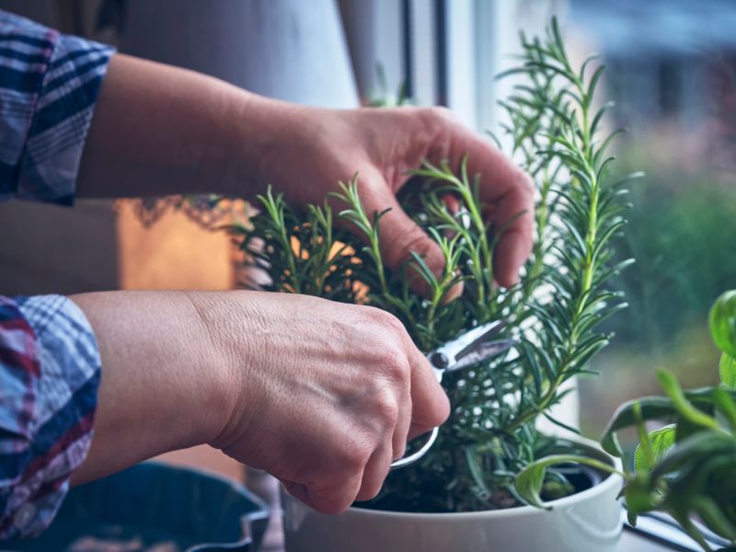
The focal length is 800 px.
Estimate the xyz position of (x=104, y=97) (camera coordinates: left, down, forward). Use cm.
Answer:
(20, -14, 61)

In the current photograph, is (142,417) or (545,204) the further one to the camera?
(545,204)

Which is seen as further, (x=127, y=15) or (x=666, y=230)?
(x=127, y=15)

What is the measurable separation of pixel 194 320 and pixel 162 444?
0.18ft

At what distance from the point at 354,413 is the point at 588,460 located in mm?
136

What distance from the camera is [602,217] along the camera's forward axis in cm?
45

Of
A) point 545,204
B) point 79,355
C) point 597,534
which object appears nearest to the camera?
point 79,355

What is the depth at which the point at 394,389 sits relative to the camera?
1.27ft

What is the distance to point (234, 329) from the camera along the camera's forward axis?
36 centimetres

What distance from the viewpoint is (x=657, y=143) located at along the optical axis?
0.77m

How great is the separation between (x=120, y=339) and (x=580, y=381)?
0.65 m

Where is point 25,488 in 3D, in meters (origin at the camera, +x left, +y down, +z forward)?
(0.14, 0.08, 0.32)

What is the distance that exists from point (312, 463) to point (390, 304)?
13 centimetres

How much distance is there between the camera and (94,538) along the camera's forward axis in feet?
2.55

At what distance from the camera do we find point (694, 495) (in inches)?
8.5

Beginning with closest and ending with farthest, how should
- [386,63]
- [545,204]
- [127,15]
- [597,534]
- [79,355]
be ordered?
1. [79,355]
2. [597,534]
3. [545,204]
4. [127,15]
5. [386,63]

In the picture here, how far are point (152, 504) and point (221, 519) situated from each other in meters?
0.11

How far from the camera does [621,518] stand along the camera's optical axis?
1.56 ft

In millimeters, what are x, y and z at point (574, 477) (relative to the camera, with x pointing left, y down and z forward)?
(-132, 129, 509)

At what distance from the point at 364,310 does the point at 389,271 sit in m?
0.09

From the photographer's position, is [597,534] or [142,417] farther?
[597,534]

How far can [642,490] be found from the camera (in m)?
0.23

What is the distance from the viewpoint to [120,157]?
634mm
